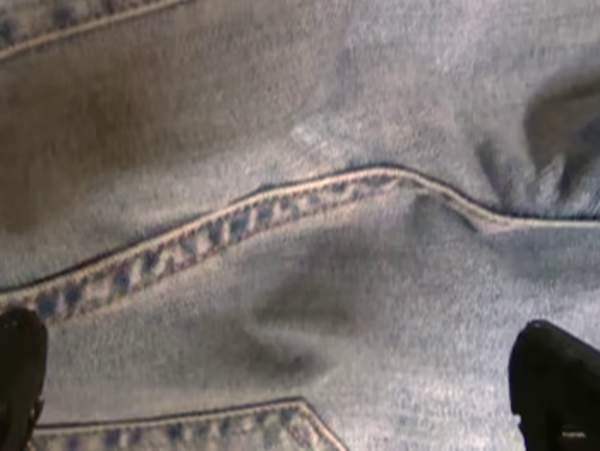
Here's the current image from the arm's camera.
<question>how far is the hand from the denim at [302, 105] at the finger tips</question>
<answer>0.073 m</answer>
